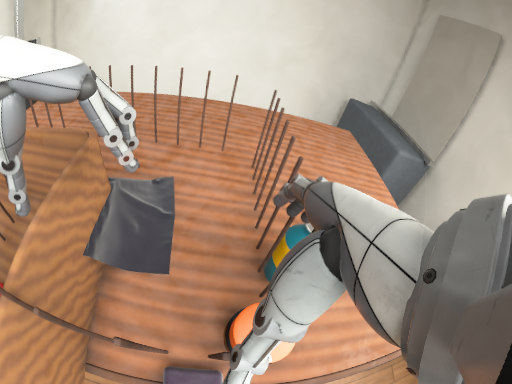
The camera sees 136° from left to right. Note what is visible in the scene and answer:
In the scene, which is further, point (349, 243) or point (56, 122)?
point (56, 122)

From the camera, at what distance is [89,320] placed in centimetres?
23.2

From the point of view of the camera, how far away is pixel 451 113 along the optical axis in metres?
1.069

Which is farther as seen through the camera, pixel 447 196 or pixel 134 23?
pixel 134 23

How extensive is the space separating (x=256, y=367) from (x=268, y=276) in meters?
0.291

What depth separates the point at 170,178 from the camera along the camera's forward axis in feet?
1.673

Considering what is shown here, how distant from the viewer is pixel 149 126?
2.123 ft

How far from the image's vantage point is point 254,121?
825mm

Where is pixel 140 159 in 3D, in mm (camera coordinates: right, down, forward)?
(-318, -90, 531)

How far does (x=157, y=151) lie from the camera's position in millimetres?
570

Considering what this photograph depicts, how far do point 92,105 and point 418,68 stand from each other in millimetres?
2281

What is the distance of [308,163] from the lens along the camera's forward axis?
2.315 feet

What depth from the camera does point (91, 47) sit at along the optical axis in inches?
51.40

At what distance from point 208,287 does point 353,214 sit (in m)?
0.342

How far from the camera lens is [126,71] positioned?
1.577 meters

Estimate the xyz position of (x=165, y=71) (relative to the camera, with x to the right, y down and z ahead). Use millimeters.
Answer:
(-834, -1110, 1652)

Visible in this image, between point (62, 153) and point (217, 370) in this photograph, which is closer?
point (217, 370)

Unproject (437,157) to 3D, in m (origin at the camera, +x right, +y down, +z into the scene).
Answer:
(1.429, -0.272, 1.260)

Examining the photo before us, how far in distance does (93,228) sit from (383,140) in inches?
64.32

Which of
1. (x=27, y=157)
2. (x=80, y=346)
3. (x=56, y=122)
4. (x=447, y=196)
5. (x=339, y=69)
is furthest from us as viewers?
(x=339, y=69)

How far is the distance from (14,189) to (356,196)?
238mm

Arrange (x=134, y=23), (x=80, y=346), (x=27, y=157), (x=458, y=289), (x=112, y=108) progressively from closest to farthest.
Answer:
(x=458, y=289) → (x=112, y=108) → (x=80, y=346) → (x=27, y=157) → (x=134, y=23)

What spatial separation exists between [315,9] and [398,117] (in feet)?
4.079
